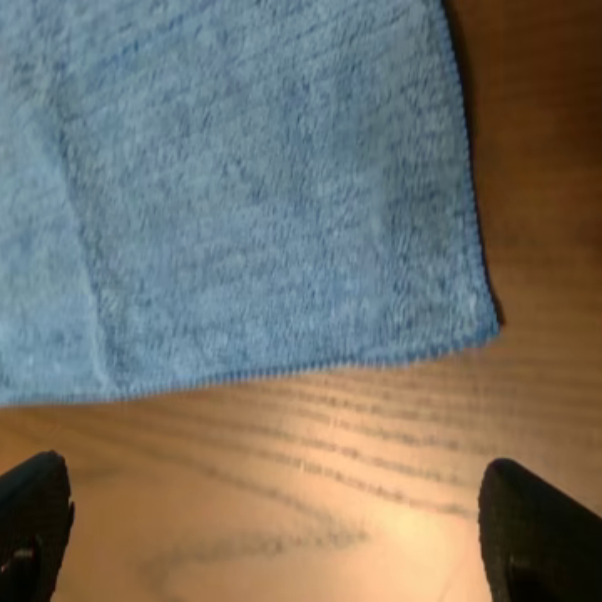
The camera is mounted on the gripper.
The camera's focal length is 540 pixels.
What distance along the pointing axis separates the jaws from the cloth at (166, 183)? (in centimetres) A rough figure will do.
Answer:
Ignoring sideways offset, the cloth at (166, 183) is ahead of the fingertips along the gripper's axis by 12cm.
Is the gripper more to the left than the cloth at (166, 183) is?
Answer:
no
